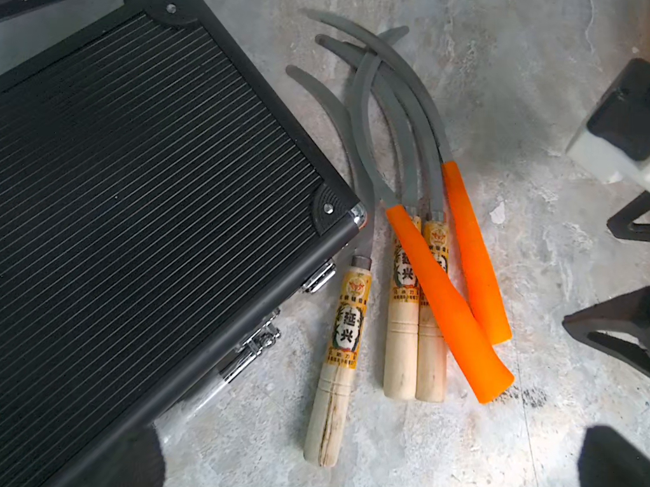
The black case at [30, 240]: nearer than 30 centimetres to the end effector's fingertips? Yep.
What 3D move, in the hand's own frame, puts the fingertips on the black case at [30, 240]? Left 18.9 centimetres / down 3.9 centimetres / forward 14.1 centimetres.
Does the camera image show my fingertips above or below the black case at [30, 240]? Below.
